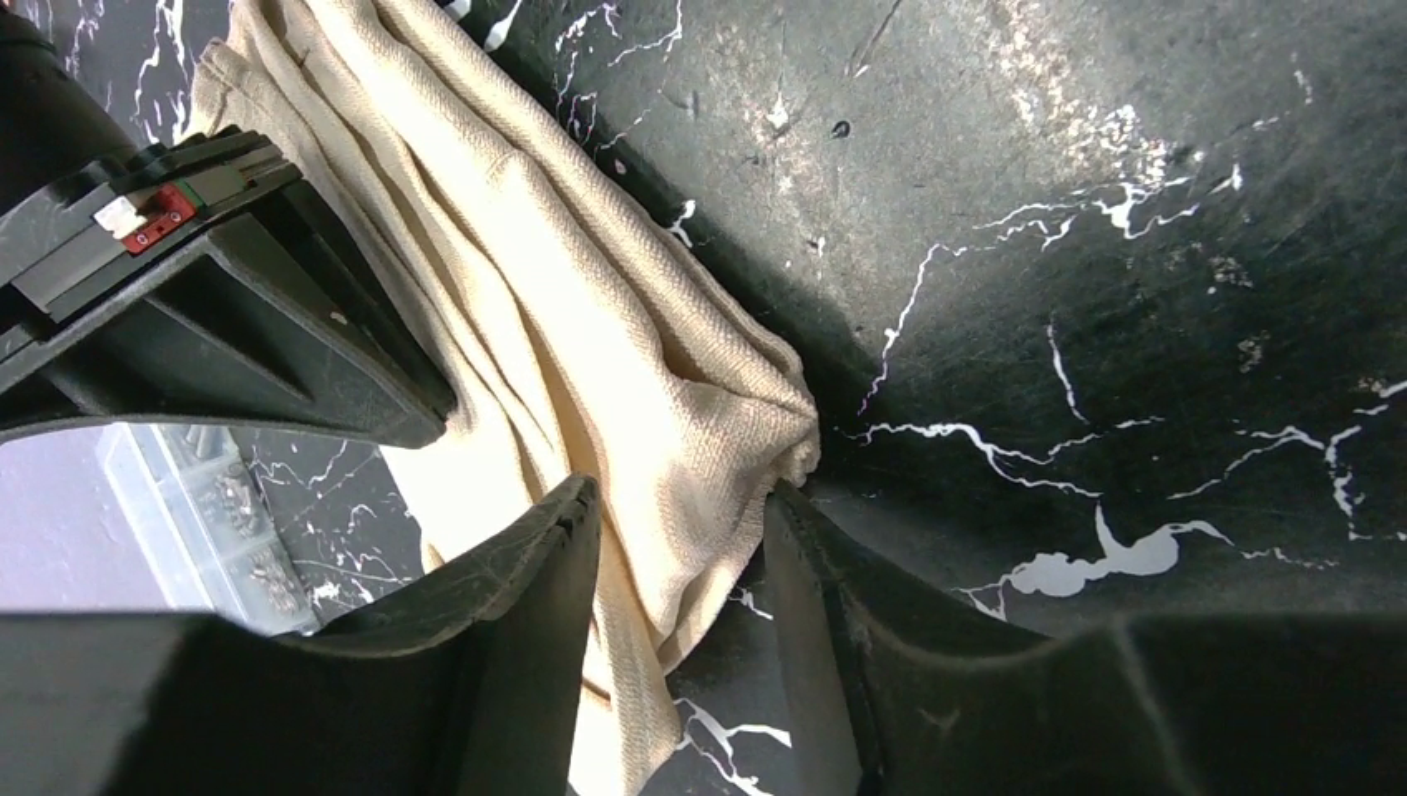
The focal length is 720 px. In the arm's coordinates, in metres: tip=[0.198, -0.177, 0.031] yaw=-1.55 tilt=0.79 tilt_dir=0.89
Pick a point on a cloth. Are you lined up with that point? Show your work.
Cloth: at (623, 380)
Where the gripper would land, going straight down: (683, 487)
Gap right in the picture ≈ -0.018 m
Gap up in the picture ≈ 0.020 m
Picture right, in the arm's axes = (cos(yaw), sin(yaw)) = (cos(-1.55), sin(-1.55)) = (0.021, -1.000)
Picture up, in the arm's axes = (-sin(yaw), cos(yaw)) = (1.000, 0.021)
Move = gap right × picture right + gap up × picture up = -0.018 × (0.021, -1.000) + 0.020 × (1.000, 0.021) = (0.020, 0.018) m
Target = tip + move = (0.198, -0.177) + (0.020, 0.018) = (0.218, -0.159) m
Distance to move = √(0.020² + 0.018²) = 0.027 m
Lined up (within 0.02 m)? 0.027 ≥ 0.02, so no
